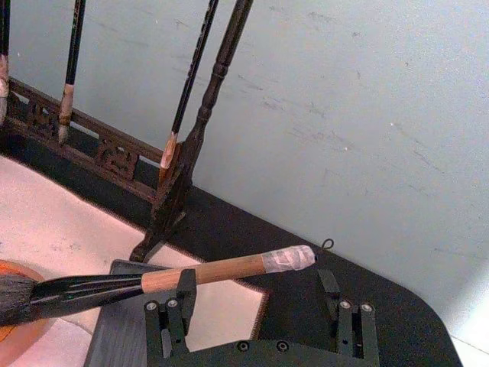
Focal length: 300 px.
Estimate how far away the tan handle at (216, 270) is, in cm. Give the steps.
Actual size ≈ 11.3 cm
Edges: (141, 282), (313, 255)
Size in pixels = √((313 - 141)² + (282 - 255)²) = 174 px
Depth = focal length × actual size / size in pixels = 300 × 11.3 / 174 = 19.5 cm
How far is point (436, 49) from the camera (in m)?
0.344
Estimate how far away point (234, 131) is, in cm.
44.5
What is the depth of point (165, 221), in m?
0.315
